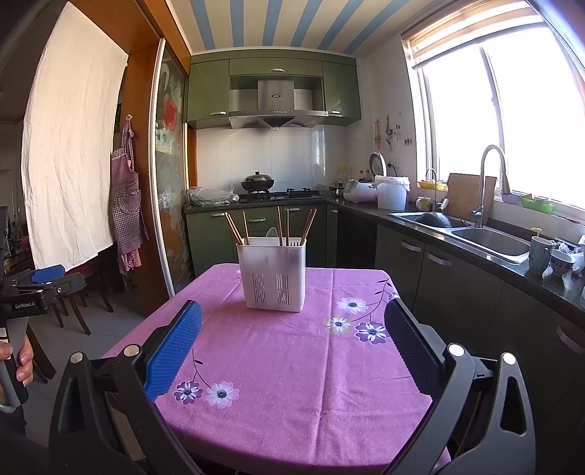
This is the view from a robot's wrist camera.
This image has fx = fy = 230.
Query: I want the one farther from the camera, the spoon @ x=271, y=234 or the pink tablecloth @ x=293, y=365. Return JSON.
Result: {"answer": "spoon"}
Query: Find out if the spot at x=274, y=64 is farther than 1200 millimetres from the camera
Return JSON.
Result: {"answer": true}
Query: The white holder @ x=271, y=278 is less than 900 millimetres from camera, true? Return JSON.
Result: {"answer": true}
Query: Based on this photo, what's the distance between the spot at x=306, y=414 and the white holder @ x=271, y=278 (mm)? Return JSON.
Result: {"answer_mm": 285}
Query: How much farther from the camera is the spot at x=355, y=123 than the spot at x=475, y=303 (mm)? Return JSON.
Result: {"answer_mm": 1638}
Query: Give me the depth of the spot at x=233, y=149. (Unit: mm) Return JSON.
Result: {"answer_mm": 2252}
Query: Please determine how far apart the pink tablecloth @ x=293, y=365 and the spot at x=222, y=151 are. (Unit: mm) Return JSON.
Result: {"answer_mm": 2358}
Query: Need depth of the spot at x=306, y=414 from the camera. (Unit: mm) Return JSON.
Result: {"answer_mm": 238}
